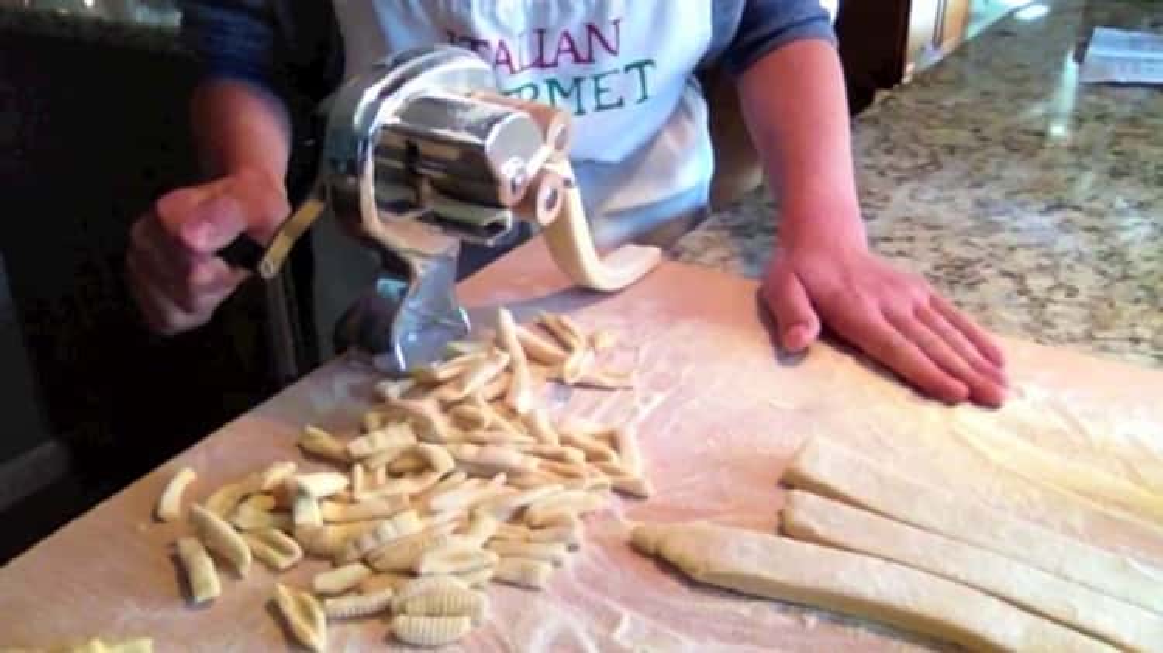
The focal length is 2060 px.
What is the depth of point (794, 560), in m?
0.91
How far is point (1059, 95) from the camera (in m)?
1.43
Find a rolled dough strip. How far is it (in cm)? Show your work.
Position in the image: (583, 248)
Edges: (546, 165), (628, 284)
Size in pixels = √((628 − 546)² + (284 − 165)²) = 145 px
Actual size ≈ 7.7 cm
Depth = focal length × actual size / size in pixels = 2060 × 7.7 / 145 = 109.4 cm
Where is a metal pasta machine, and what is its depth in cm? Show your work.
Position in the image: (444, 194)
Edges: (282, 225), (571, 176)
Size in pixels = √((571 − 282)² + (225 − 176)²) = 293 px
Actual size ≈ 13.9 cm
Depth = focal length × actual size / size in pixels = 2060 × 13.9 / 293 = 97.7 cm
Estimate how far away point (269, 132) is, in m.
1.16
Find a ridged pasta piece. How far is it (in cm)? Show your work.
Position in the image: (447, 604)
Edges: (397, 605), (487, 604)
Size in pixels = √((487 − 397)² + (605 − 604)²) = 90 px
Actual size ≈ 3.9 cm
Depth = focal length × actual size / size in pixels = 2060 × 3.9 / 90 = 89.3 cm
